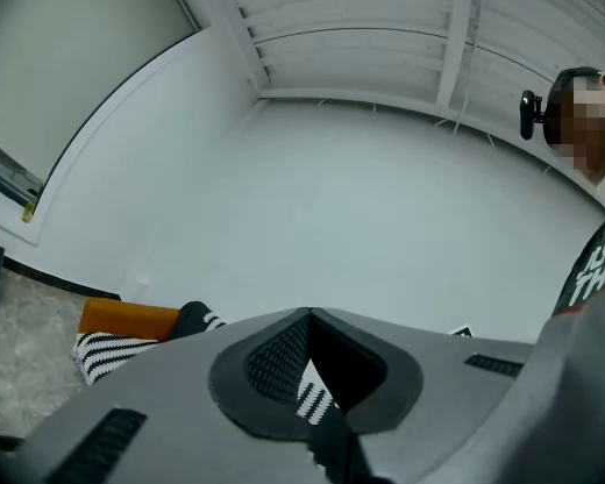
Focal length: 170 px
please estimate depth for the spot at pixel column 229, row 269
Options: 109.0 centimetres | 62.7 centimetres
109.0 centimetres
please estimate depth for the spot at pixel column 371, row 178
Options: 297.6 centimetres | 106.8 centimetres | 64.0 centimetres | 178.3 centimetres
106.8 centimetres
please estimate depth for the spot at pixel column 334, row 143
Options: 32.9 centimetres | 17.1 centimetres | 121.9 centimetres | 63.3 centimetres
121.9 centimetres
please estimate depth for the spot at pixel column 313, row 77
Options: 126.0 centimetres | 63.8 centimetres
126.0 centimetres
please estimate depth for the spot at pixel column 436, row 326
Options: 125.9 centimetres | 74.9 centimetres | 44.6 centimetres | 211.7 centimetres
74.9 centimetres
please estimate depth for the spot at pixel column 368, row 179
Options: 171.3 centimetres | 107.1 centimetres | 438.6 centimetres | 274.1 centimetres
107.1 centimetres
